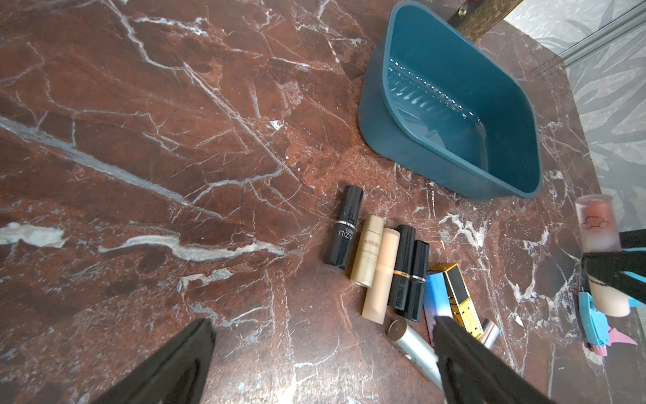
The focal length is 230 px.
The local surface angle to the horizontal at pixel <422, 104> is 2°.
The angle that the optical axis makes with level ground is 63°.
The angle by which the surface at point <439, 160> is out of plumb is 11°.
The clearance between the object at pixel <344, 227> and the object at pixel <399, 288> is 5.1cm.
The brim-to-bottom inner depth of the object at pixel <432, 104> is 6.3cm.
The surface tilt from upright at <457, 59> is 10°.
